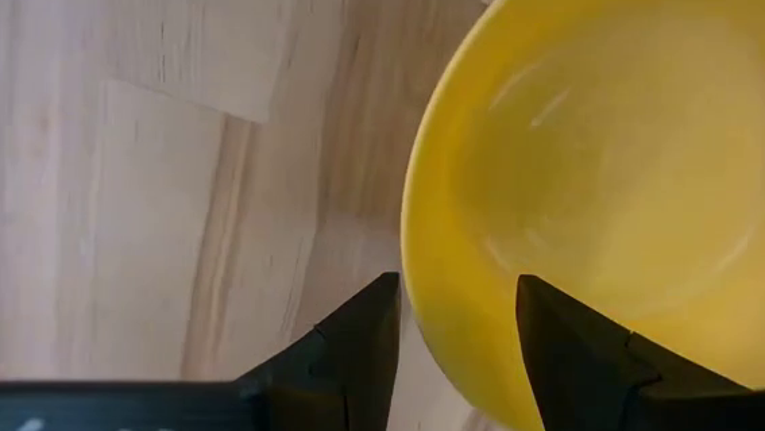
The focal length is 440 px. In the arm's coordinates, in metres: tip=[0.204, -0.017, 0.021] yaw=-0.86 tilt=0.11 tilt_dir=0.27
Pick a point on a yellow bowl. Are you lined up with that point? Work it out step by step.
Yellow bowl: at (632, 170)
Going straight down, the gripper lands at: (467, 297)
Offset right in the picture ≈ 0.045 m
Offset up in the picture ≈ 0.029 m
Picture right, in the arm's axes = (cos(yaw), sin(yaw)) = (cos(-0.86), sin(-0.86)) = (0.652, -0.758)
Picture up, in the arm's axes = (-sin(yaw), cos(yaw)) = (0.758, 0.652)
Move = offset right × picture right + offset up × picture up = 0.045 × (0.652, -0.758) + 0.029 × (0.758, 0.652) = (0.051, -0.015) m
New position = tip + move = (0.204, -0.017) + (0.051, -0.015) = (0.255, -0.032) m
Length of the move = √(0.051² + (-0.015)²) = 0.053 m
Lined up (within 0.02 m)? 0.053 ≥ 0.02, so no
